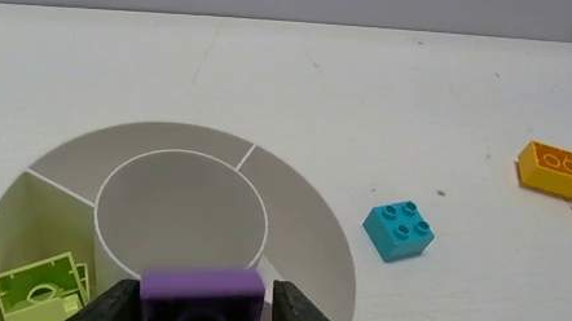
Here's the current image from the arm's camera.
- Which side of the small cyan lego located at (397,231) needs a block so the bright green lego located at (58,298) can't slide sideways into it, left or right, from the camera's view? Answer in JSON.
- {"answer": "left"}
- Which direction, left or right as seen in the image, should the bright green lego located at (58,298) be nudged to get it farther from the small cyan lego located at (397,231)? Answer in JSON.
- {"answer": "left"}
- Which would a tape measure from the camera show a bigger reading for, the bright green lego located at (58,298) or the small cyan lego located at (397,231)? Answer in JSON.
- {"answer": "the small cyan lego"}
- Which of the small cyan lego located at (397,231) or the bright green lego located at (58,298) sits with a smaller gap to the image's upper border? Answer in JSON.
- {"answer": "the small cyan lego"}
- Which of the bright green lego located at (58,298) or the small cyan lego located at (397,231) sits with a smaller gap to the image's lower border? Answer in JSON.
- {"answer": "the bright green lego"}
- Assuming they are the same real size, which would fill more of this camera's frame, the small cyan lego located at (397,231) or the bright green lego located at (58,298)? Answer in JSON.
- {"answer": "the bright green lego"}
